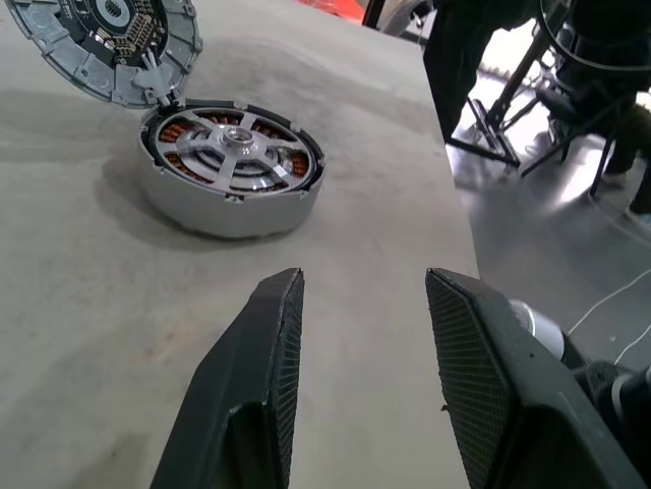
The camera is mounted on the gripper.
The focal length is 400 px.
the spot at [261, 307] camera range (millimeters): 82
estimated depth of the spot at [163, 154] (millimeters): 191
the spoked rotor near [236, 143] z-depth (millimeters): 214
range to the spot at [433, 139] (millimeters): 380
